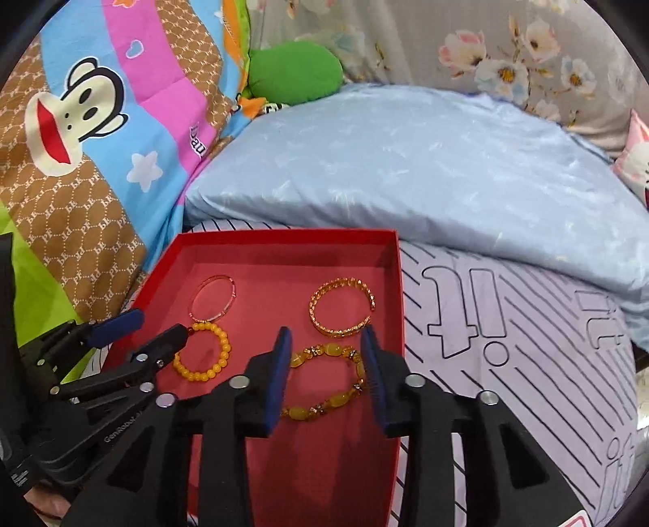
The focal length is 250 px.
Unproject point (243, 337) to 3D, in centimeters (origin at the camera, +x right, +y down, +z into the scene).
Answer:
(-7.3, 5.8, 21.3)

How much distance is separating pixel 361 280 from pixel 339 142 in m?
0.281

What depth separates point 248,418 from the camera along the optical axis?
0.215ft

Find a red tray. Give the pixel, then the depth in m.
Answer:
[284, 237], 0.237 m

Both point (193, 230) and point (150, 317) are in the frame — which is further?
point (193, 230)

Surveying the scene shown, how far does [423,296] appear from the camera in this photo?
221 mm

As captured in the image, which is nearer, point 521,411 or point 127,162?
point 521,411

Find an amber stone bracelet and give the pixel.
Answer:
(325, 381)

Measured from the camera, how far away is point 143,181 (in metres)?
0.278

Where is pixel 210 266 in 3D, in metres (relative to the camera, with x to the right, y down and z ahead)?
(-0.137, -0.008, 0.278)

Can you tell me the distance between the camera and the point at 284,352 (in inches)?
3.97

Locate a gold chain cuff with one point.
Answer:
(342, 307)

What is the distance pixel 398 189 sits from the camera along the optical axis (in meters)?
0.280

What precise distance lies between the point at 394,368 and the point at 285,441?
12.0cm

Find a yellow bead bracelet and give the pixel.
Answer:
(201, 352)

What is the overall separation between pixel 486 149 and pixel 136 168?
58.2 cm

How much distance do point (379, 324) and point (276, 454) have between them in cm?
13.4

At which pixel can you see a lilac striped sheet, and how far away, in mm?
(506, 345), 172 mm

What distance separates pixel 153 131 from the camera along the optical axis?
280 millimetres

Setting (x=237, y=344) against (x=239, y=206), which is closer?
(x=237, y=344)

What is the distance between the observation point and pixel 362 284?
227mm

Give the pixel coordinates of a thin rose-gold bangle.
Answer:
[212, 296]

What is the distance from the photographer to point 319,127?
462 mm
